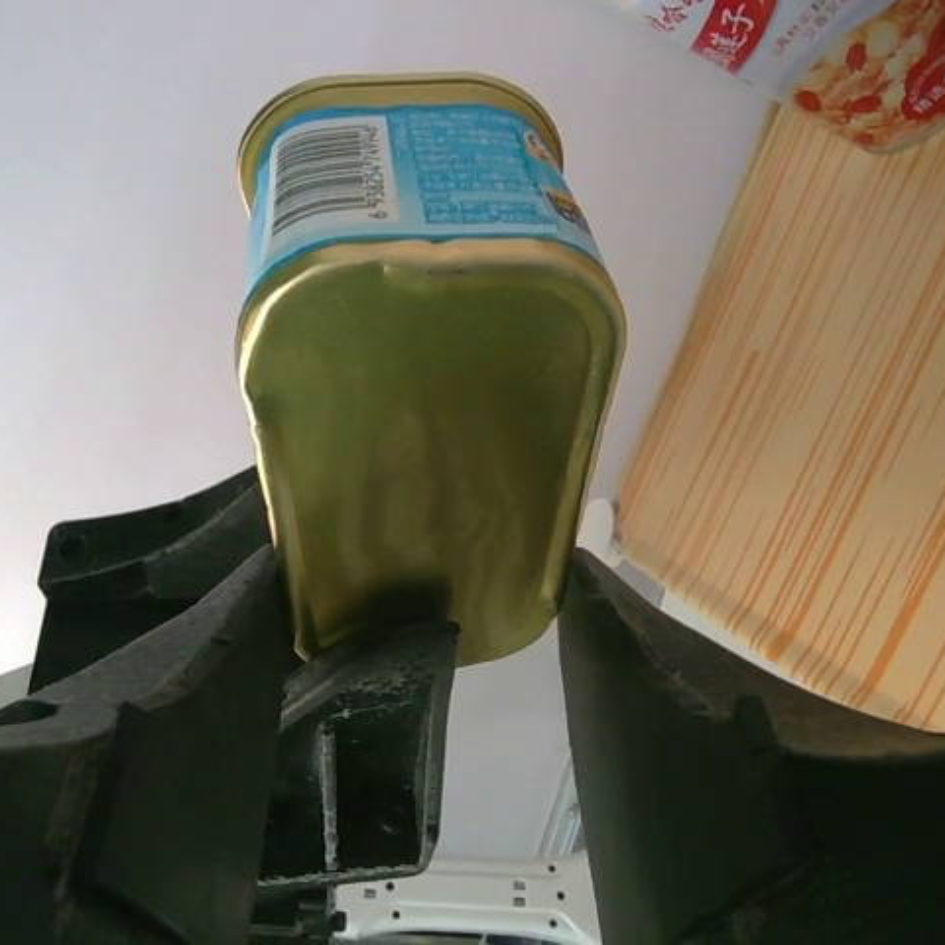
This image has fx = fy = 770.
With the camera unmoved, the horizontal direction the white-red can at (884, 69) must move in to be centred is left.
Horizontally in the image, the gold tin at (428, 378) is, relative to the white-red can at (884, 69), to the left.
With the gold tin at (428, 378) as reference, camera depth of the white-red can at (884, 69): farther.
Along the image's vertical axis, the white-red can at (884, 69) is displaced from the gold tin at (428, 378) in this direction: up.
